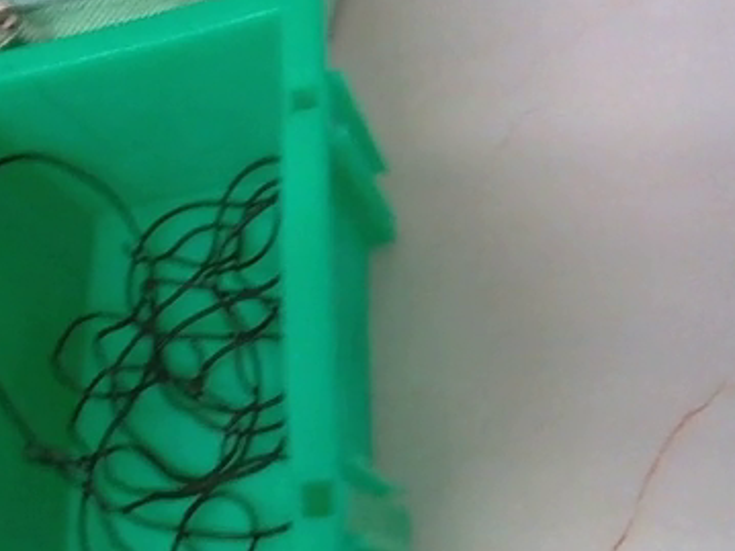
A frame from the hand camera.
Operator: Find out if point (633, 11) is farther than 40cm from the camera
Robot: no
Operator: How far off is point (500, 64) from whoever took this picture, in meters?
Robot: Looks like 0.265m.
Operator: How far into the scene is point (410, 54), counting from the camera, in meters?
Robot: About 0.275m from the camera.
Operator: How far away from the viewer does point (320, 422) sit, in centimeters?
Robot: It's about 15.5cm away.
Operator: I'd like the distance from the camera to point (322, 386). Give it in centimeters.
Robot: It's 15.8cm away.
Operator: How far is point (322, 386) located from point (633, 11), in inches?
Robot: Somewhere around 6.6in.
